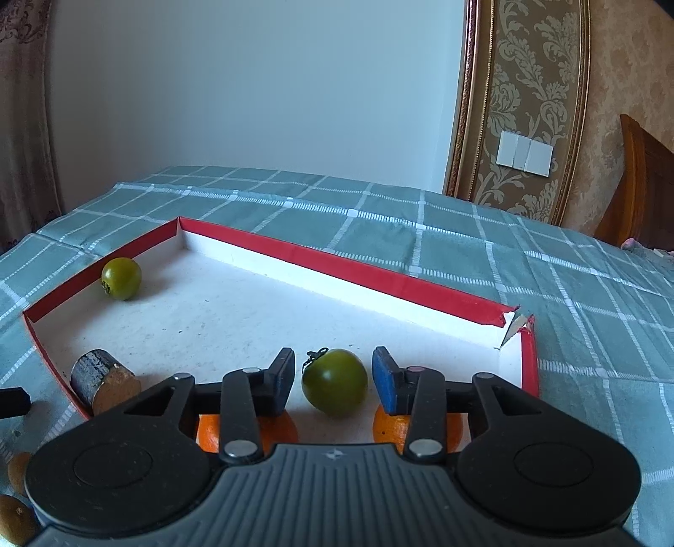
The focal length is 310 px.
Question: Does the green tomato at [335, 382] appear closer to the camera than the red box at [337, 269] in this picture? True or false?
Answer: true

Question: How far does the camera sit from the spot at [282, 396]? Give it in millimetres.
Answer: It's 101 millimetres away.

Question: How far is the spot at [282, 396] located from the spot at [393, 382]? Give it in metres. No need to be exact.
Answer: 0.04 metres

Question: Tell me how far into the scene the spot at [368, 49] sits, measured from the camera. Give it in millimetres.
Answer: Estimated at 603 millimetres.

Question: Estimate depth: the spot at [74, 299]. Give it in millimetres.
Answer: The spot at [74, 299] sits about 191 millimetres away.

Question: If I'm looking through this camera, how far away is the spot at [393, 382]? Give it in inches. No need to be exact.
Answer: Depth: 4 inches.

